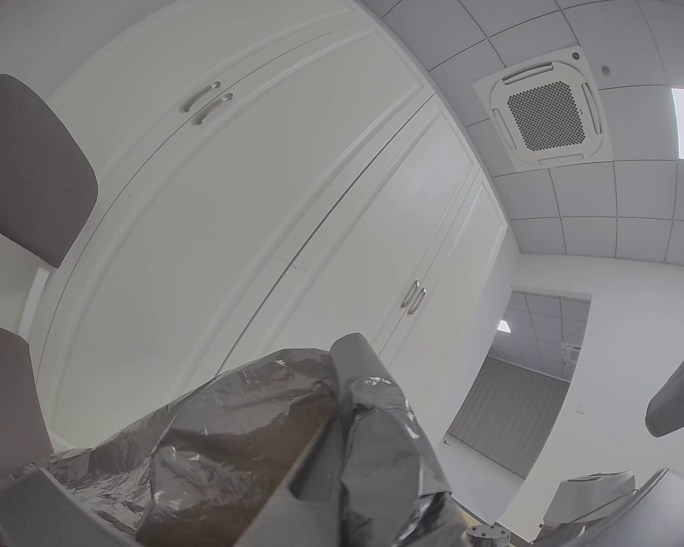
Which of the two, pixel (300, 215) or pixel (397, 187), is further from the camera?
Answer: pixel (397, 187)
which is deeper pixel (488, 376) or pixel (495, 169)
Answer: pixel (488, 376)
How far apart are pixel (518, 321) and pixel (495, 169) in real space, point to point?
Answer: 3.00 metres
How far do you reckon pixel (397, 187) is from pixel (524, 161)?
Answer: 1.68 metres
